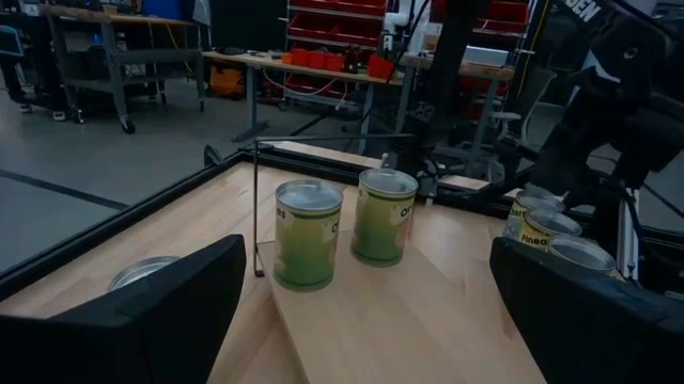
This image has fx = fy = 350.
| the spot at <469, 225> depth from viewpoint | 63.8cm |
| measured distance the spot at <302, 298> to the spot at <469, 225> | 39.8cm |
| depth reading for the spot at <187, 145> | 324.4cm |
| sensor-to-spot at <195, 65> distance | 438.5cm |
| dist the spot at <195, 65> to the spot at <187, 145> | 170.2cm |
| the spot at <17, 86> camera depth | 341.5cm |
